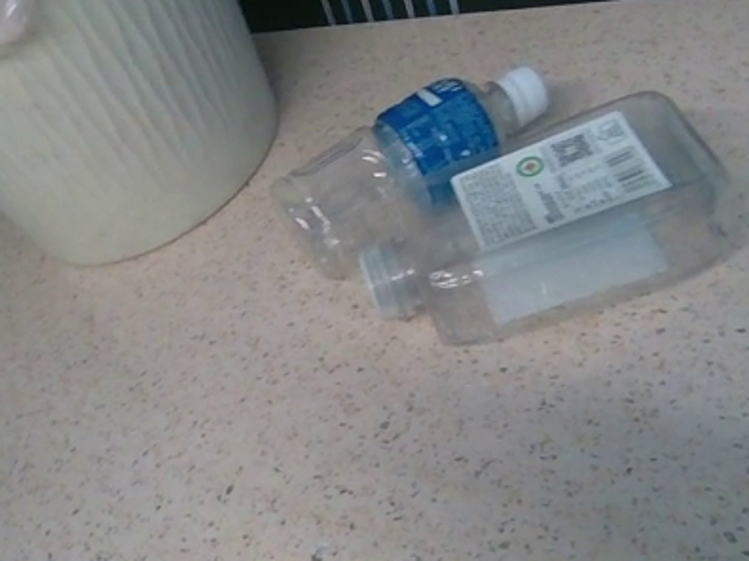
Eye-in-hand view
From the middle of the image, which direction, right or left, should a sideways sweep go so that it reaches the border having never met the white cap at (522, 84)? left
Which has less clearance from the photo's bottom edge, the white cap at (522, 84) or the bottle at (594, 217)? the bottle
